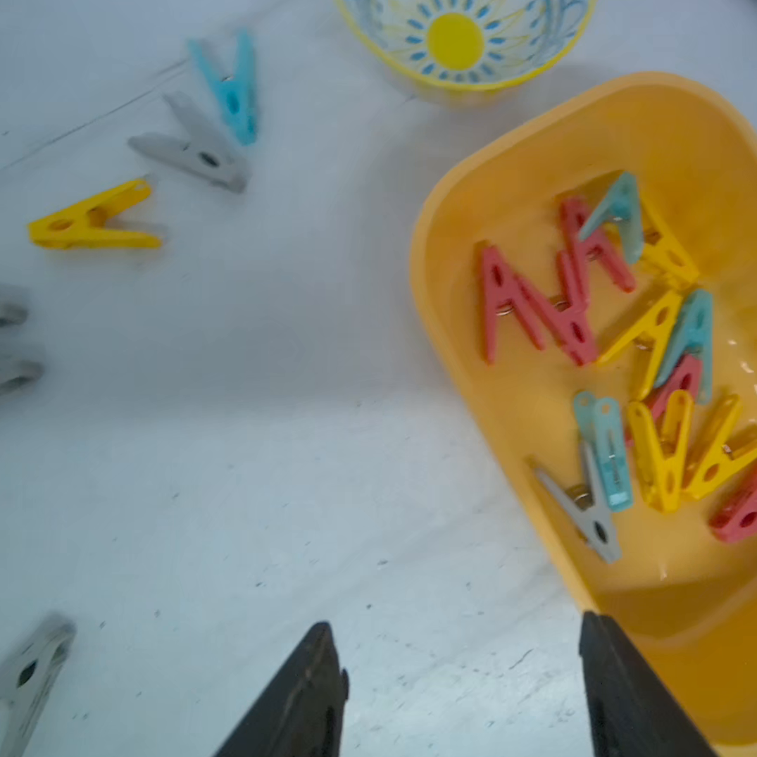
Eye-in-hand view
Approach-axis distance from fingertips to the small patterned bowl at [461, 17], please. 24.8 cm in the pointing direction.
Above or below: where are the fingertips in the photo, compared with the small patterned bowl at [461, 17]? In the photo, the fingertips are below the small patterned bowl at [461, 17].
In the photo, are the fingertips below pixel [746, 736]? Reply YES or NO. NO.
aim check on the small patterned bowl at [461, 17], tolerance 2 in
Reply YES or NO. NO.
